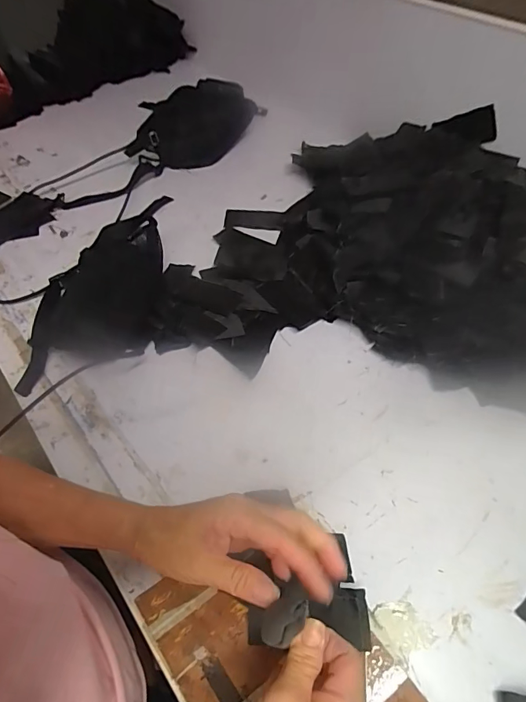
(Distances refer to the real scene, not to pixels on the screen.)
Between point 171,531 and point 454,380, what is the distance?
470mm

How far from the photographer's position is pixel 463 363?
59.4cm

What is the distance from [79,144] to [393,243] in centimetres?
81.0

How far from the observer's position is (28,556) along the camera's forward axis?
0.891 ft

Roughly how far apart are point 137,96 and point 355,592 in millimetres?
1302

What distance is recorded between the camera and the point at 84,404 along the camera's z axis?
0.554 meters

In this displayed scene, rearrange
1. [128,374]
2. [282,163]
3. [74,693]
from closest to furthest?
1. [74,693]
2. [128,374]
3. [282,163]

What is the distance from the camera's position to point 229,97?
102.4 cm

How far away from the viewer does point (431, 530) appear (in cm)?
45.7

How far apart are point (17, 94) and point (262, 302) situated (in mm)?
1045

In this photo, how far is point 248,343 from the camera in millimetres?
621

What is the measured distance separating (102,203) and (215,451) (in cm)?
64.1

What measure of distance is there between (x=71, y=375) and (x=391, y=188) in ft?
1.955

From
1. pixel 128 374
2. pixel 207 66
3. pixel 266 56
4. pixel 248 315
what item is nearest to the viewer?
pixel 128 374

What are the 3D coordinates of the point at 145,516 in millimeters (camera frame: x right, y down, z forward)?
(-80, 113, 260)

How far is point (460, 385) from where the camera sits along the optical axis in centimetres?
58.8

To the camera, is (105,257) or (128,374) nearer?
(128,374)

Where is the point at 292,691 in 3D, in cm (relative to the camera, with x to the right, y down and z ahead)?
(1.7, 20.2, 22.1)

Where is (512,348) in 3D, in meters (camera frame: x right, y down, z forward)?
(0.327, 0.005, 0.599)

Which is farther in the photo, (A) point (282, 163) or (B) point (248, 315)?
(A) point (282, 163)

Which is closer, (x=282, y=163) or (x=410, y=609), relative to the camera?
(x=410, y=609)

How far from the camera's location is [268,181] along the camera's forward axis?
0.933m

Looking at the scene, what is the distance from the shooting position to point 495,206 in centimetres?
72.1
